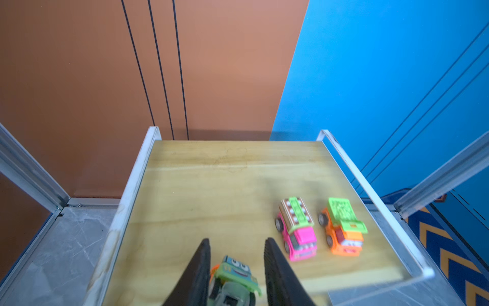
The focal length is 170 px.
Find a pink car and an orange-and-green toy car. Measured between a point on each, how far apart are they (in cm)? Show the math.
Pink car: pixel (299, 241), depth: about 16.0 cm
Orange-and-green toy car: pixel (345, 230), depth: about 16.7 cm
Offset across the image: about 4.8 cm
Depth offset = 16.7 - 16.0 = 0.7 cm
Total distance = sqrt(offset across the image^2 + depth offset^2) = sqrt(4.8^2 + 0.7^2) = 4.9 cm
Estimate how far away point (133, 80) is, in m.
0.323
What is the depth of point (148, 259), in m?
0.160
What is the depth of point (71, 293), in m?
0.385
